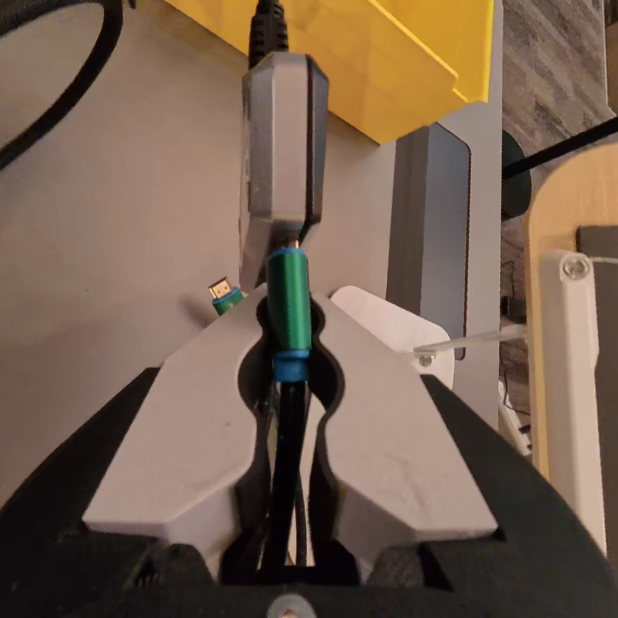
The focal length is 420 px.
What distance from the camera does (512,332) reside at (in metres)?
0.26

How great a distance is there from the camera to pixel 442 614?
0.05 metres

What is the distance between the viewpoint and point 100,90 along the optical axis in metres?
0.27

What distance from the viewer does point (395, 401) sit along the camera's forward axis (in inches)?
3.44

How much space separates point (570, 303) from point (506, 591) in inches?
7.31

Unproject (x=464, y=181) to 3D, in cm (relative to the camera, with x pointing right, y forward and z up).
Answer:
(17.5, 49.8, 14.3)

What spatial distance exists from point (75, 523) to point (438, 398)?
70 mm

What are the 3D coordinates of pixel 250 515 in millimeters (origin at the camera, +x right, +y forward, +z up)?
(-10, 71, -36)

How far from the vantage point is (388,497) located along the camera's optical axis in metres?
0.07

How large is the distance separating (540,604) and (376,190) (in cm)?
38.4

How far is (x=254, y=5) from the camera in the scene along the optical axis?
0.30 meters

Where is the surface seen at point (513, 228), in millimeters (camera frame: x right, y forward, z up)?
(900, 1930, 348)

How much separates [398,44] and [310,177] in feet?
0.87

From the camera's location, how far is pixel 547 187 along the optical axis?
0.24 metres

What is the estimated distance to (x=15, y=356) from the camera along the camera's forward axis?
0.22 meters

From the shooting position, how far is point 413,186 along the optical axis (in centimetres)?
44.1
